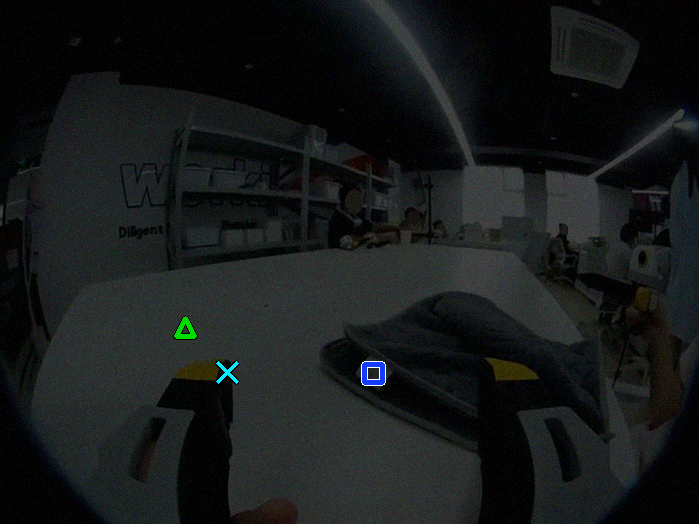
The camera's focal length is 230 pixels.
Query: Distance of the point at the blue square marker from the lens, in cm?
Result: 19.9
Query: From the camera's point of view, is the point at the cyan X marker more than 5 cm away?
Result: yep
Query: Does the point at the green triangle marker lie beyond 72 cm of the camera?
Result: nope
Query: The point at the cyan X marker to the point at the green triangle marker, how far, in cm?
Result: 29.7
